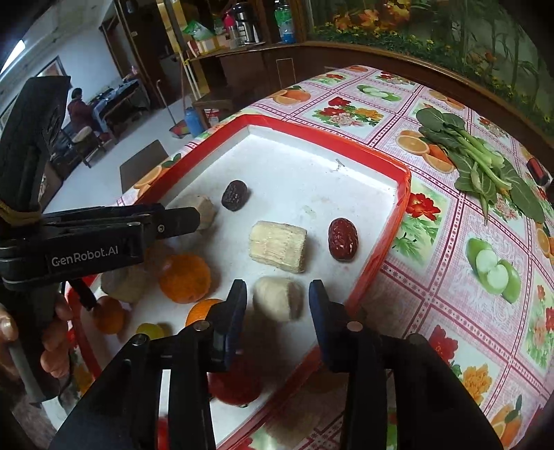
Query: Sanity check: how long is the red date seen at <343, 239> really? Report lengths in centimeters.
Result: 3.2cm
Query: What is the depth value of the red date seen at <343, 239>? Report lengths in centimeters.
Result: 13.8cm
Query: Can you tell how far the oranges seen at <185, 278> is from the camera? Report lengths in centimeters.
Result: 12.6cm
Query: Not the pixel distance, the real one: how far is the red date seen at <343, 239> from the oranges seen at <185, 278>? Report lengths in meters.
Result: 0.107m
